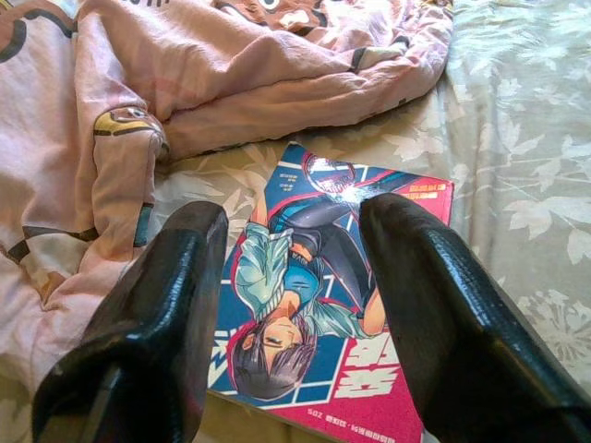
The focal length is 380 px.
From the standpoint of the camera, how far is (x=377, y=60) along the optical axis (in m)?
0.352

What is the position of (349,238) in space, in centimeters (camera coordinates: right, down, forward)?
(4.3, 1.5, 27.3)

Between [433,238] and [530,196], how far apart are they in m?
0.282

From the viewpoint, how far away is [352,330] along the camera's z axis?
23.0 cm

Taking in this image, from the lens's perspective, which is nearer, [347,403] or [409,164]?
[347,403]

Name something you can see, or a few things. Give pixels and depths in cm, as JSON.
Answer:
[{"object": "magazine", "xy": [346, 305], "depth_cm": 24.0}]

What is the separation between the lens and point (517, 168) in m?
0.315

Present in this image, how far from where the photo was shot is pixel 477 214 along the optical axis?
0.941 feet

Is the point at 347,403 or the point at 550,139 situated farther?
the point at 550,139

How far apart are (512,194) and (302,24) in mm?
334

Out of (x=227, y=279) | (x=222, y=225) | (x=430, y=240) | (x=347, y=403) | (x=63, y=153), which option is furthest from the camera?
(x=63, y=153)

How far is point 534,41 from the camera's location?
43.9 centimetres

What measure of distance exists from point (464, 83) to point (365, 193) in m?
0.201

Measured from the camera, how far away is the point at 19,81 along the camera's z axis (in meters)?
0.311

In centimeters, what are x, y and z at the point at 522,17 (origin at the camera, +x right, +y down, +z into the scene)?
(30.3, -26.3, 47.7)

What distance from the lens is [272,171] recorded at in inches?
13.04

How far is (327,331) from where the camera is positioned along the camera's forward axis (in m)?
0.231

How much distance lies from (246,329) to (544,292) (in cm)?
20.0
